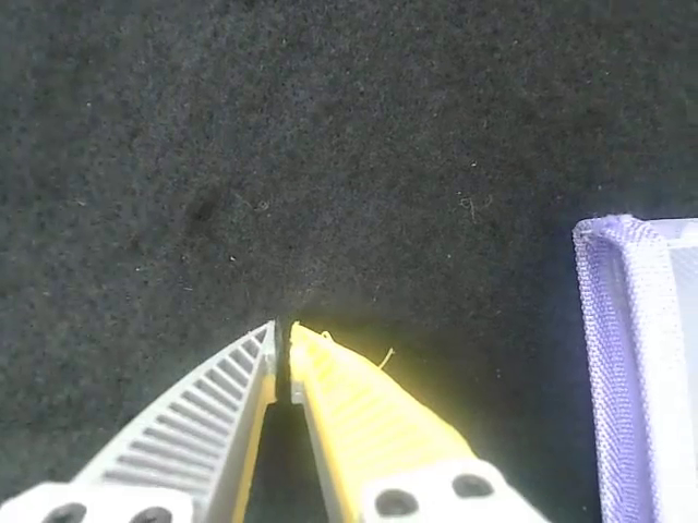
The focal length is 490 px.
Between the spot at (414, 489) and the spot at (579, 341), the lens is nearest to the spot at (414, 489).
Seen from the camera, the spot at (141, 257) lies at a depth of 13 centimeters.
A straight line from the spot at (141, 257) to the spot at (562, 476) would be 13 centimeters long.
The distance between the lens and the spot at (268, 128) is 14 centimeters.
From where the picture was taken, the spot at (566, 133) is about 14 centimeters away.
